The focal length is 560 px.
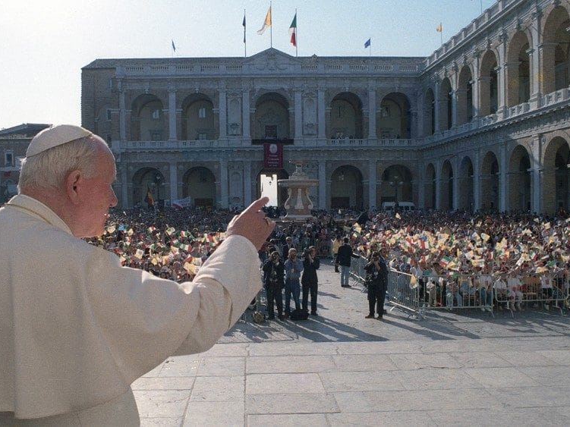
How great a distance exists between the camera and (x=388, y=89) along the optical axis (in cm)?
5496

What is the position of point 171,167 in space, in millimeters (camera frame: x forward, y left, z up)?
(54349, 11196, 4480)

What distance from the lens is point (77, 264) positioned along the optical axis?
1691 millimetres

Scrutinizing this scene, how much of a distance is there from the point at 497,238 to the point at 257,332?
45.8ft

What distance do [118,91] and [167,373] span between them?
49863mm

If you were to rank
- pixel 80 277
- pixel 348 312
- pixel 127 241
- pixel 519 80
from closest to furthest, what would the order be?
1. pixel 80 277
2. pixel 348 312
3. pixel 127 241
4. pixel 519 80

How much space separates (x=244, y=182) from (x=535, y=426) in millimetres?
49169

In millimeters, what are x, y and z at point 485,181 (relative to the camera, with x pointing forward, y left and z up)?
(41375, -14510, 2317)

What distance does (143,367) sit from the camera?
176 cm

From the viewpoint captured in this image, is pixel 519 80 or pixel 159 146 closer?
pixel 519 80

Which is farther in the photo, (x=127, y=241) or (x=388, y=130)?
(x=388, y=130)

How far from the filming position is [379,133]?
58548 millimetres

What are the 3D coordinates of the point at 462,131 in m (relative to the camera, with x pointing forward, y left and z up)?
(44.34, -13.81, 6.39)

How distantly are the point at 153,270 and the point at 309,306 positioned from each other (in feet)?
13.2

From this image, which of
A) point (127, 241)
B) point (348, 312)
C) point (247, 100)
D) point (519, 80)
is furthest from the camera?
point (247, 100)

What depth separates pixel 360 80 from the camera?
54.7 m

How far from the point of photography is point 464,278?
43.6 ft

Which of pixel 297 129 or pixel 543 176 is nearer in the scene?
pixel 543 176

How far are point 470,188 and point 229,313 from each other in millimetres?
46936

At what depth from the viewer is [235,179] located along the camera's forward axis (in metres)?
54.5

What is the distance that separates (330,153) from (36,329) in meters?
53.7

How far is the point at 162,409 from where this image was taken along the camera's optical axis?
6.68 m

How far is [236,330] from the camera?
11393 millimetres
